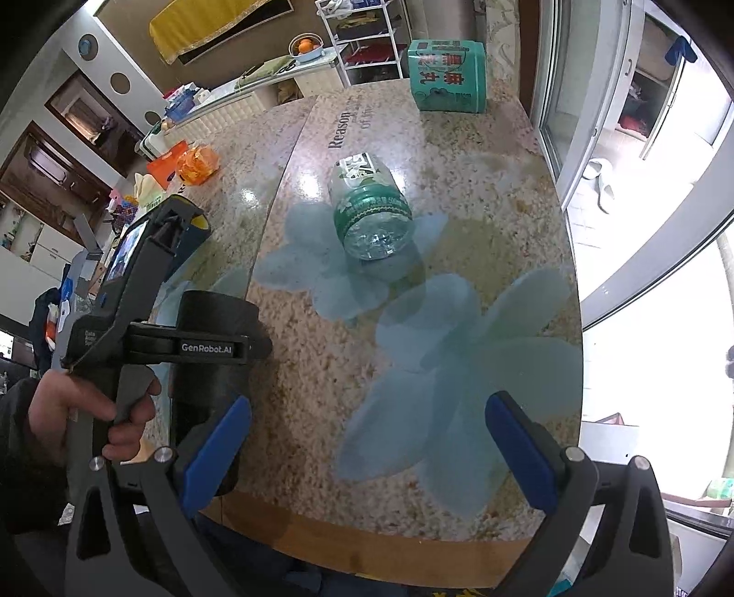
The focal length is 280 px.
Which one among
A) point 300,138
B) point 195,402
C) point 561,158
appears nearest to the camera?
point 195,402

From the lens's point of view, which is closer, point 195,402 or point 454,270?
point 195,402

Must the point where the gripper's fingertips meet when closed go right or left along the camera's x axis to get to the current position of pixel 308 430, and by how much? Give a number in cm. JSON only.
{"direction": "left", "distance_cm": 5.4}

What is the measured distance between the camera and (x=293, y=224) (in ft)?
0.958

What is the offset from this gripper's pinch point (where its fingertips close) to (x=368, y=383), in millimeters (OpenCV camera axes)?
(-2, 20, 95)

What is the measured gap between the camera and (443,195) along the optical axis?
0.845 feet

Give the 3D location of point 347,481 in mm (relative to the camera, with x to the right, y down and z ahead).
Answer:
(-18, 139, 203)

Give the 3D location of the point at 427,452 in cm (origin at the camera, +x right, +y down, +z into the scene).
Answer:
(4.5, 10.8, 19.6)

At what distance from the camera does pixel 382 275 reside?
0.248 m

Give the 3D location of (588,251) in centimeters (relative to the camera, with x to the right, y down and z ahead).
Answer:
(92.4, -25.9, 89.8)

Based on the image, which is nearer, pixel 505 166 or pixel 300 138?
pixel 505 166

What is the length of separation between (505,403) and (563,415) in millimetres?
142

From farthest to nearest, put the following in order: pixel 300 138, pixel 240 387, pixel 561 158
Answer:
pixel 561 158, pixel 300 138, pixel 240 387

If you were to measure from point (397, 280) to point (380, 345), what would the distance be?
59 mm

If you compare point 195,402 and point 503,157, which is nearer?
point 195,402

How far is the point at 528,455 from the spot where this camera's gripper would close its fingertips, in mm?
77

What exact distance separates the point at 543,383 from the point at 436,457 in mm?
103

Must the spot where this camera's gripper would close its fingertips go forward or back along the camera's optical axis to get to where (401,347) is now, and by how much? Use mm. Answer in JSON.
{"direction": "forward", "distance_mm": 97}

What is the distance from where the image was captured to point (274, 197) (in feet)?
1.034

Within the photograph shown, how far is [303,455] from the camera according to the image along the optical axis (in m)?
0.218

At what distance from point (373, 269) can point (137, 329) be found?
195mm

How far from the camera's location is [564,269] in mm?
208

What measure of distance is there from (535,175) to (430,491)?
32.3 cm

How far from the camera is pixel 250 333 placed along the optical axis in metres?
0.221

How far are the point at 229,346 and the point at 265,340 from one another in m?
0.062

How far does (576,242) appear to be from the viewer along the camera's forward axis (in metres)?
0.921

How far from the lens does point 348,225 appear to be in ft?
0.667
